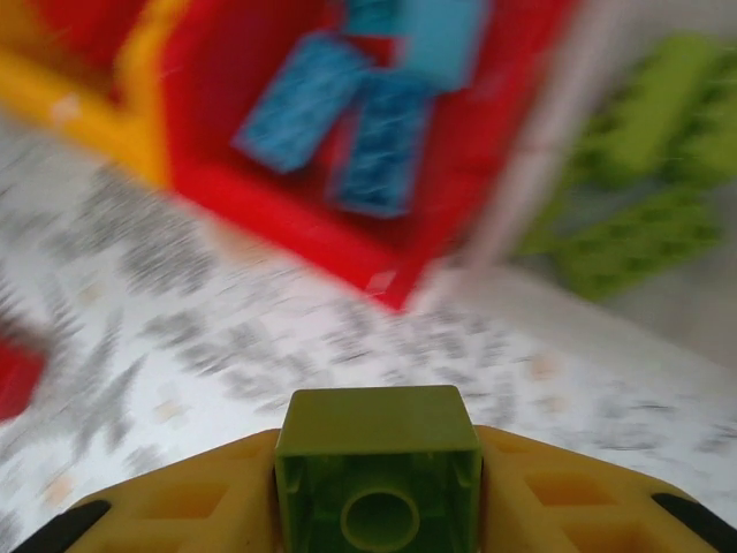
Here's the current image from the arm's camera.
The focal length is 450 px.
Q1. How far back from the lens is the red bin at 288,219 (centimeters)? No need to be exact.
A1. 18

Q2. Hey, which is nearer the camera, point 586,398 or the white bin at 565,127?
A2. white bin at 565,127

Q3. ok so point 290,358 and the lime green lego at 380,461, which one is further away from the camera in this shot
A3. point 290,358

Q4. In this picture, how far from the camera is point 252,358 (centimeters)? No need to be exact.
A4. 23

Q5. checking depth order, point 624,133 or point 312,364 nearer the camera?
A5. point 624,133

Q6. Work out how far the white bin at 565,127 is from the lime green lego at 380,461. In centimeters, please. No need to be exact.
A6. 12

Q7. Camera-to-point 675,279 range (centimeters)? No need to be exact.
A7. 21

